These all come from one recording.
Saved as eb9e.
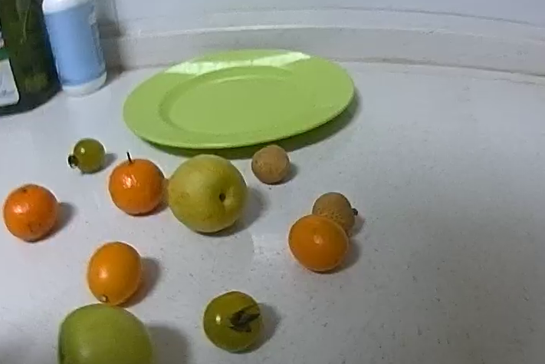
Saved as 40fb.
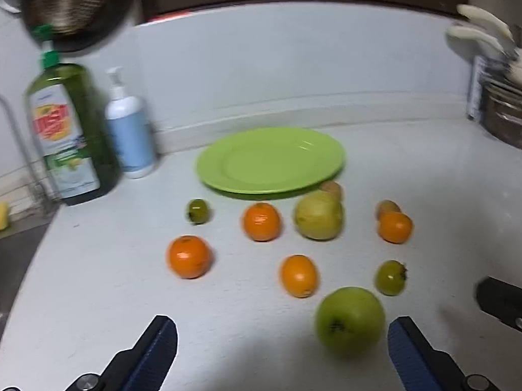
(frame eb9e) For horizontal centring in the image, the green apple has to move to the right.
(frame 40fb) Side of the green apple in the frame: right.
